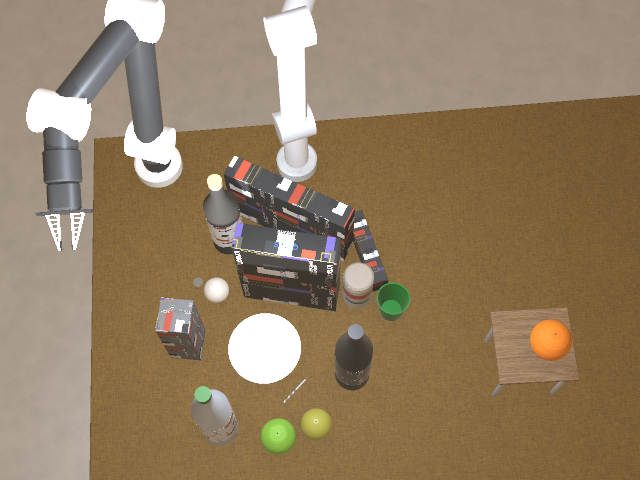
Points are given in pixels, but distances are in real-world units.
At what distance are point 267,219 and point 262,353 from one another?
30.7 centimetres

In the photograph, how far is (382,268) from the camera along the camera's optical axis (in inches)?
80.05

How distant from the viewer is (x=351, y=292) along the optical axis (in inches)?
77.03

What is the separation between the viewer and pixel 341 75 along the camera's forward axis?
300.4 cm

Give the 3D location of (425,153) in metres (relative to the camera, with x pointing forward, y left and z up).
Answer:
(2.202, -0.256, 0.210)

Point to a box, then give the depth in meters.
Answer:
[288, 204], 1.944 meters

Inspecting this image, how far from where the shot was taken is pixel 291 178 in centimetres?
215.8

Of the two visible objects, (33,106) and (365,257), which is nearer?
(33,106)

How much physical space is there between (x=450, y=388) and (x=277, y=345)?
39.0 centimetres

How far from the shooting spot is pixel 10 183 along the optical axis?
2.856 meters

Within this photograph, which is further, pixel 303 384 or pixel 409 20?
pixel 409 20

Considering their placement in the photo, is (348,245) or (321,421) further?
(348,245)

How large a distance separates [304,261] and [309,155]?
1.447 feet

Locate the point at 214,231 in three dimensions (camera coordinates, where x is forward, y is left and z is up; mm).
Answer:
(1994, 232, 19)

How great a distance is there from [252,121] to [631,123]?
1.215 metres

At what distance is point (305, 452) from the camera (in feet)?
6.301

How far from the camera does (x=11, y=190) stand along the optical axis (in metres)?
2.846

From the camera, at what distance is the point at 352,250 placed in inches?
82.79
